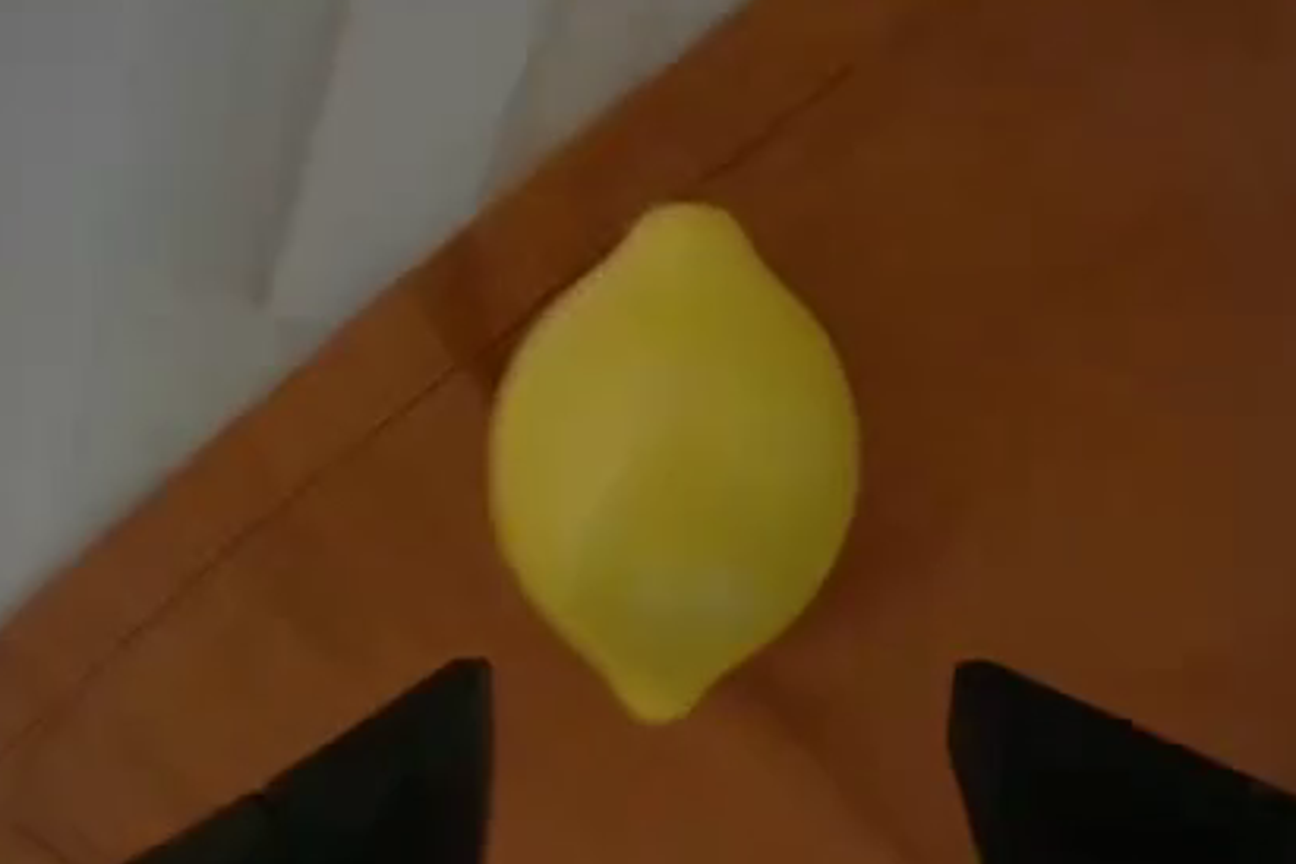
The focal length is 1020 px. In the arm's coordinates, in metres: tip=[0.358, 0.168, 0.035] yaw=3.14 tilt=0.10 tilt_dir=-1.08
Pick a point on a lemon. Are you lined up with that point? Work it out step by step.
Lemon: at (676, 461)
Spot straight below the gripper: (724, 674)
Offset right in the picture ~ -0.005 m
Offset up in the picture ~ 0.027 m
Picture right, in the arm's axes = (cos(yaw), sin(yaw)) = (cos(3.14), sin(3.14)) = (-1.000, 0.002)
Picture up, in the arm's axes = (-sin(yaw), cos(yaw)) = (-0.002, -1.000)
Move = offset right * picture right + offset up * picture up = -0.005 * (-1.000, 0.002) + 0.027 * (-0.002, -1.000) = (0.005, -0.027) m
Goal = tip + move = (0.358, 0.168) + (0.005, -0.027) = (0.363, 0.141) m
Distance to move = sqrt(0.005**2 + (-0.027)**2) = 0.027 m
Lined up (within 0.02 m)? 0.027 >= 0.02, so no
